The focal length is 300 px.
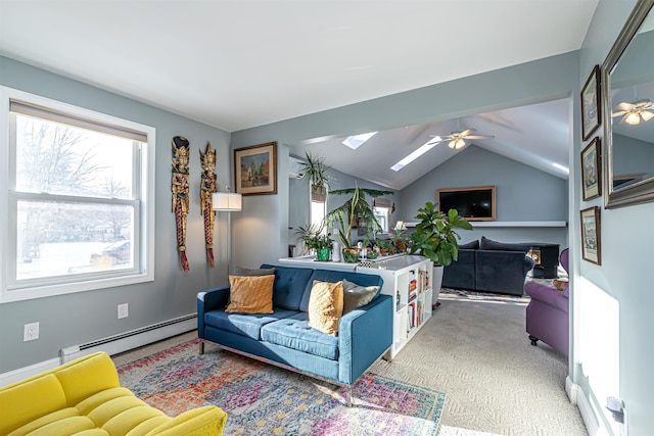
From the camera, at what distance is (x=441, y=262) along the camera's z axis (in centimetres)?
407

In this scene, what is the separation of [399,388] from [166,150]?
323 centimetres

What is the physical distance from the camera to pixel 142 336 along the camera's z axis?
304cm

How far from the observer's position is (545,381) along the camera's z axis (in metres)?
2.35

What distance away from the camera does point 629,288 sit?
1.25m

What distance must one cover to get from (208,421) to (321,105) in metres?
2.93

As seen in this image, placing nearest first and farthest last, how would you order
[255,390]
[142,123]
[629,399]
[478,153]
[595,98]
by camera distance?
[629,399] → [595,98] → [255,390] → [142,123] → [478,153]

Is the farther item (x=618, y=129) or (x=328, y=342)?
(x=328, y=342)

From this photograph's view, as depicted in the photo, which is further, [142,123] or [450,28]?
[142,123]

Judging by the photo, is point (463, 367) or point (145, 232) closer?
point (463, 367)

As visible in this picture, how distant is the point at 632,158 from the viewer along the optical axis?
1.19m

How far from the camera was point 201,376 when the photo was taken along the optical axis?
2.44 meters

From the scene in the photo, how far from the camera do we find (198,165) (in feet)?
11.9

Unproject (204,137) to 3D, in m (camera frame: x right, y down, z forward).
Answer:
(-1.51, -1.00, 3.73)

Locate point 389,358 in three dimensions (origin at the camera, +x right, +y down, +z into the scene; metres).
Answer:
(0.57, 1.28, 2.73)

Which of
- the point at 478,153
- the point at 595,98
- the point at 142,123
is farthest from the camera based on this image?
the point at 478,153

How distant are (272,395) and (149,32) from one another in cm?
260

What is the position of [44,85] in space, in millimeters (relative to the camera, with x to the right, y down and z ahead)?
(-2285, -1075, 2436)

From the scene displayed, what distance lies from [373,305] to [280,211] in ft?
5.74

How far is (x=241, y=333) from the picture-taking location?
257 cm

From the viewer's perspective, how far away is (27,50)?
2168 millimetres

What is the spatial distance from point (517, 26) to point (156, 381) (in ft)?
11.8

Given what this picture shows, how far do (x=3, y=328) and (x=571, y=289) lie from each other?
13.6ft
